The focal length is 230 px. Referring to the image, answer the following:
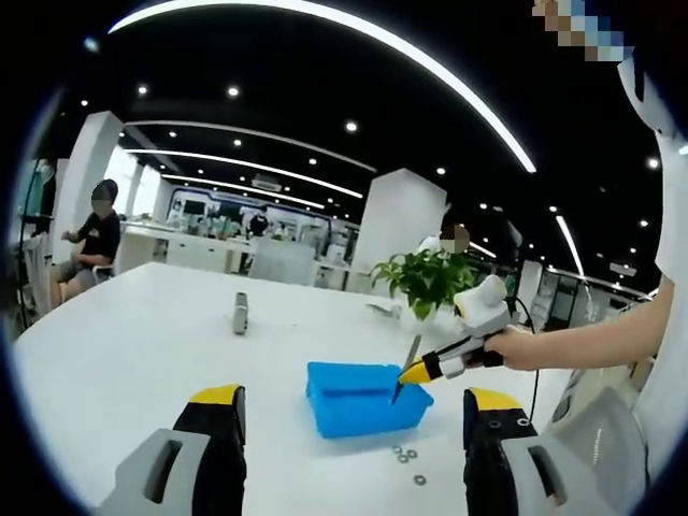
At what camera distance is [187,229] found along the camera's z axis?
4.002 metres

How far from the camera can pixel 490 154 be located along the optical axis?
7.273 feet

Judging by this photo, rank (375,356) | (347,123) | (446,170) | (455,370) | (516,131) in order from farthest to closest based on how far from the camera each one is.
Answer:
(446,170), (347,123), (516,131), (375,356), (455,370)

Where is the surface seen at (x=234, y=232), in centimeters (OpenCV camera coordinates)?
(-271.9, -104.6, 449.9)

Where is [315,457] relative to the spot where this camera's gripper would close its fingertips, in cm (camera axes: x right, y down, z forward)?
(-5.0, 14.7, 8.4)

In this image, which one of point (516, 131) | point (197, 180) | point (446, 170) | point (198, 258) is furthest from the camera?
point (197, 180)

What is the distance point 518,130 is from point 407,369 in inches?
91.99

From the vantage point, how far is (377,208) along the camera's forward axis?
3450 mm

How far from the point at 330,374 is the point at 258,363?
0.465ft

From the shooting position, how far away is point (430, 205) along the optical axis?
3214mm

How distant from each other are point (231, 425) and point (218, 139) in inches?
182.82

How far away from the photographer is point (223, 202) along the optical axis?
14.176ft

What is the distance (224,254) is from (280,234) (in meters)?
2.753

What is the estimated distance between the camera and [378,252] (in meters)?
3.191

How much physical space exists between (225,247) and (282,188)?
3022 mm

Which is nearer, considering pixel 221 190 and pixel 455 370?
pixel 455 370

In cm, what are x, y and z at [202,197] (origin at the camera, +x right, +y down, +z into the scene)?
(-364.4, -195.1, 422.8)

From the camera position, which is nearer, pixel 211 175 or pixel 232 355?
pixel 232 355

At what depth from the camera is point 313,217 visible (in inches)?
193.60

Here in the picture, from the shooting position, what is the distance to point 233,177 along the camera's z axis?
4367mm

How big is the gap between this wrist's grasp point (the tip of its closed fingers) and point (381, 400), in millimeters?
278

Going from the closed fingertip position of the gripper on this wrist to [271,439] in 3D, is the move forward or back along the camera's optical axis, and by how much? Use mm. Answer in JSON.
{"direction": "forward", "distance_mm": 93}

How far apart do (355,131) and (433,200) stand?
157.1cm

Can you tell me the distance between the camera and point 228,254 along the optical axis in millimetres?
2342

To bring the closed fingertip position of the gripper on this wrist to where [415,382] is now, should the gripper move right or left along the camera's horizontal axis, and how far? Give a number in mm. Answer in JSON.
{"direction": "right", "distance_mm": 82}

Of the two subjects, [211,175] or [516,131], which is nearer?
[516,131]

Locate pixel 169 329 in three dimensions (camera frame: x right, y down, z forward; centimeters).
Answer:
(-39.7, 10.6, 35.2)
